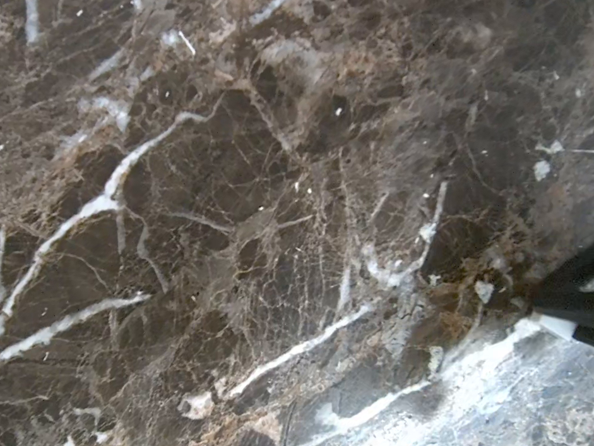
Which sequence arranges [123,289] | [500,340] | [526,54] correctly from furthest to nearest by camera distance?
[526,54] > [500,340] > [123,289]

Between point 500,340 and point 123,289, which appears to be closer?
point 123,289

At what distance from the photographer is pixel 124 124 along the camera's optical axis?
0.675 feet

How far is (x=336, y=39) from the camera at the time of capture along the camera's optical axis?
0.225m

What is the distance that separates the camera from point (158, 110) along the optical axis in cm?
20.9

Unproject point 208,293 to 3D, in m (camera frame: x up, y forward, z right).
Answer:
(-0.033, 0.201, -0.044)

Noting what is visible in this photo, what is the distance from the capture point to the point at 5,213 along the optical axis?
19.3 cm

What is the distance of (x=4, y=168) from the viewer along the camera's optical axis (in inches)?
7.69

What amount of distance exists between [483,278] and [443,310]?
0.98 inches

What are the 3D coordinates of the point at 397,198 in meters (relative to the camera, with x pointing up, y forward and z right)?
(0.009, 0.219, 0.048)

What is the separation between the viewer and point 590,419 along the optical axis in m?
0.218

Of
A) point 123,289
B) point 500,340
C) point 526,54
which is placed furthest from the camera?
point 526,54

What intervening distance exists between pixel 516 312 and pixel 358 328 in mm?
80

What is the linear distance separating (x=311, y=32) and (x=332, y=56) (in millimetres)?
15

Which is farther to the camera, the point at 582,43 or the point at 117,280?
the point at 582,43

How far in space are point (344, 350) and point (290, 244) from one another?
0.183 ft

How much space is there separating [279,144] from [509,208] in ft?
0.388

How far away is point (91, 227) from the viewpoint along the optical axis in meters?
0.197

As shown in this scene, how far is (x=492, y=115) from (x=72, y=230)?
213 mm

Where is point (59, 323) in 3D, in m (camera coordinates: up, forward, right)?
(-0.045, 0.189, -0.115)

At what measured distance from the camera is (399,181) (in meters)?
0.220

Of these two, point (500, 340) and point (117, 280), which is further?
point (500, 340)

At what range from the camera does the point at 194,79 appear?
0.213m
